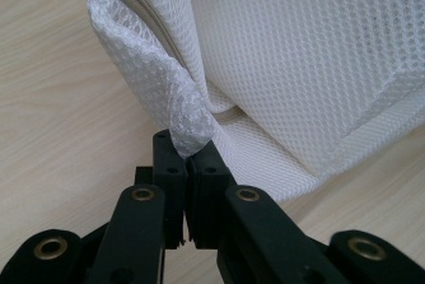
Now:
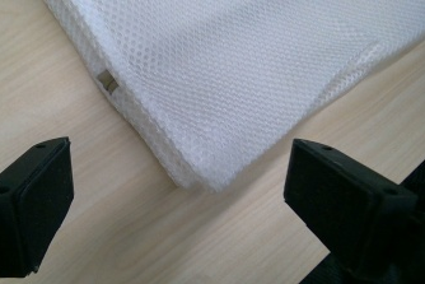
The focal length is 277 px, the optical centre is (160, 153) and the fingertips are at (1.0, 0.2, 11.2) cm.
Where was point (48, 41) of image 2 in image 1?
[86, 127]
